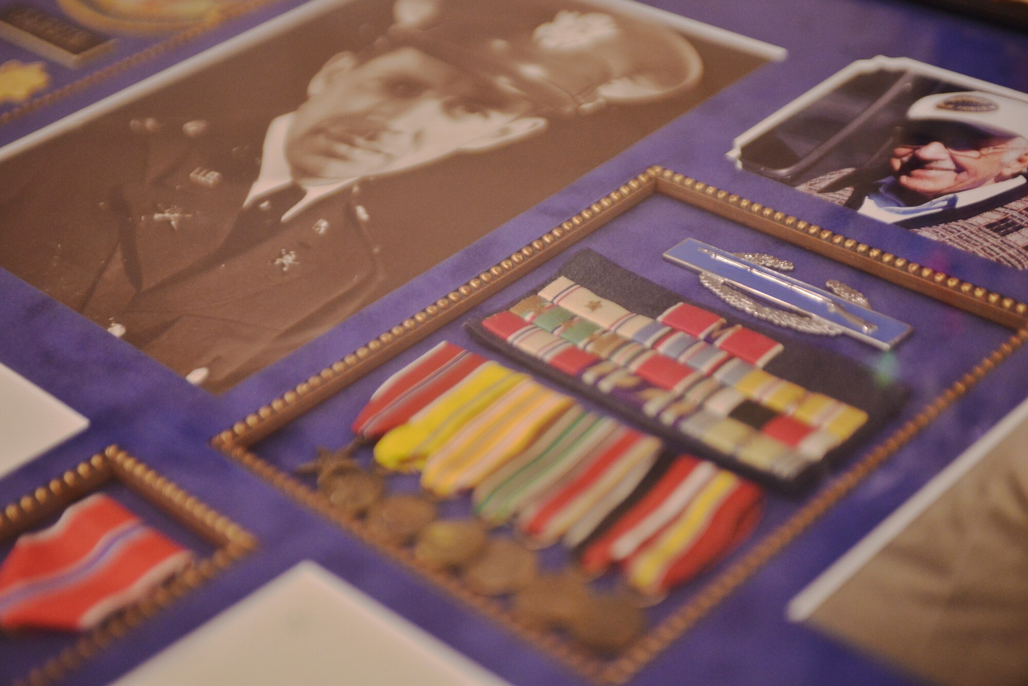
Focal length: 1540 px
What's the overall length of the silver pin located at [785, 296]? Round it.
8 centimeters
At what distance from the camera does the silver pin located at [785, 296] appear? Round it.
47 centimeters
